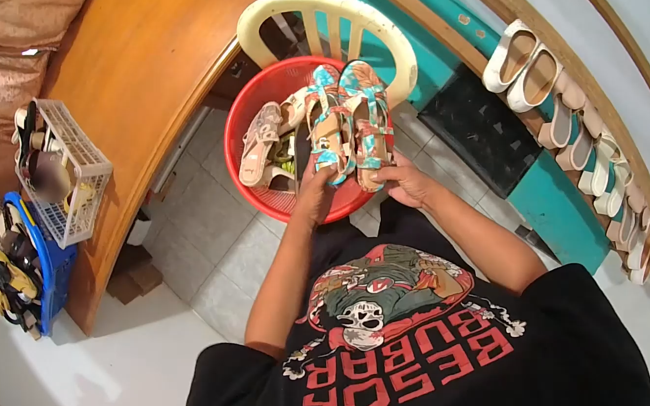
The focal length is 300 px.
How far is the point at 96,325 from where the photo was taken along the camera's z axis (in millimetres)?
997

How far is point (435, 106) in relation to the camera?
0.931 meters

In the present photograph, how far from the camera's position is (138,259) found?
5.258 ft

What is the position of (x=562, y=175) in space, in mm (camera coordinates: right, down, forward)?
(734, -69, 719)

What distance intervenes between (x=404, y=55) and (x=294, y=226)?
39.7 centimetres

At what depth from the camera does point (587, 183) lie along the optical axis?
0.504 meters

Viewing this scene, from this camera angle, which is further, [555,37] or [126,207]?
[126,207]

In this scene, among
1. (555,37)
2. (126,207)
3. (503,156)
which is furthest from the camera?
(503,156)

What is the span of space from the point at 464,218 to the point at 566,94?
420 millimetres

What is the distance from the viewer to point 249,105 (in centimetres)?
80.0

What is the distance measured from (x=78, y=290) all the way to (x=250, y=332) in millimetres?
985

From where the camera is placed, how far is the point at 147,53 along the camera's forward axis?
25.72 inches

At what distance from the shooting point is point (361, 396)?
207 mm

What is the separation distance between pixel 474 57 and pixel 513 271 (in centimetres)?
44.4

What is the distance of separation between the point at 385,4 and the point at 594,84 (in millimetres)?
602

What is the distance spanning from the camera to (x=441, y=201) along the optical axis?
477 mm

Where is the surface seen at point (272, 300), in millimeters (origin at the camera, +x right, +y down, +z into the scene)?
(-82, 153, 451)

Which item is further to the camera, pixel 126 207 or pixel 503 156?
pixel 503 156

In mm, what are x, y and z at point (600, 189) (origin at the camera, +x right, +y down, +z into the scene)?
(630, -14, 476)

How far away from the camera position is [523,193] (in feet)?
2.491

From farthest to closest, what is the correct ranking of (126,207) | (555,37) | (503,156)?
(503,156)
(126,207)
(555,37)

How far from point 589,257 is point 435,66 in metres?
0.852
